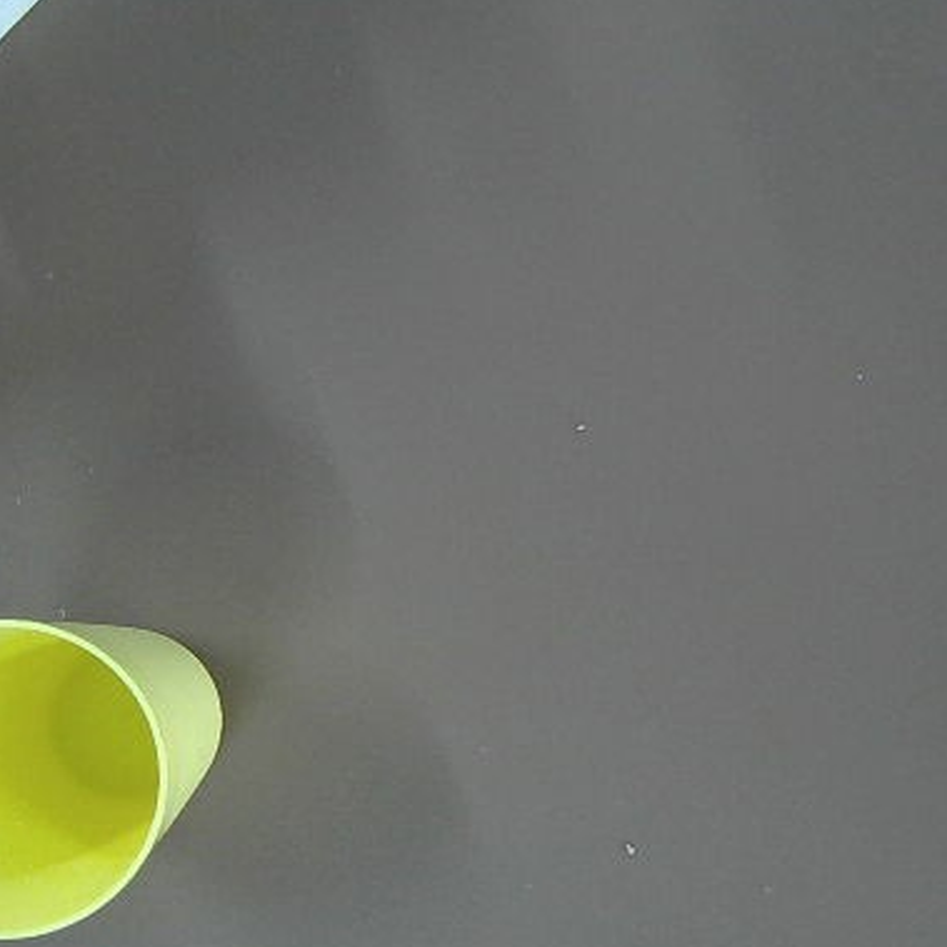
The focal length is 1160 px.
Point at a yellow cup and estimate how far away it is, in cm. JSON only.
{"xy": [23, 755], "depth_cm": 32.8}
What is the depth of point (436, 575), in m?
0.355
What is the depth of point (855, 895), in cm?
36.3
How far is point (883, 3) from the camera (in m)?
0.365
